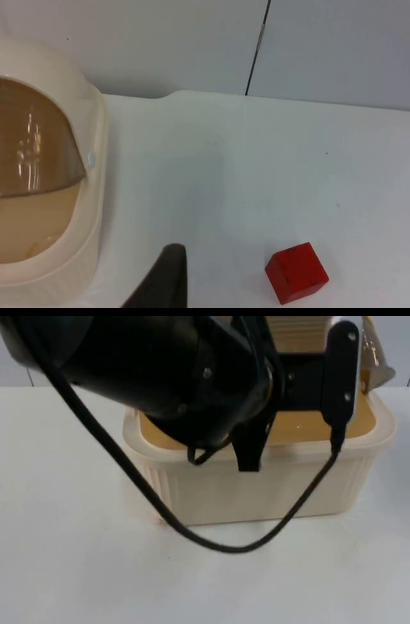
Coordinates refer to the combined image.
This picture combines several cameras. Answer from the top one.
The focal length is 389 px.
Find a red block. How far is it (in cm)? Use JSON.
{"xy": [296, 272], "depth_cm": 45.3}
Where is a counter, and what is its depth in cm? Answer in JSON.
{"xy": [288, 180], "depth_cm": 59.5}
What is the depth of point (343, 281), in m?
0.508
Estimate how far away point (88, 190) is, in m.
0.384
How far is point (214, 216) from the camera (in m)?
0.547
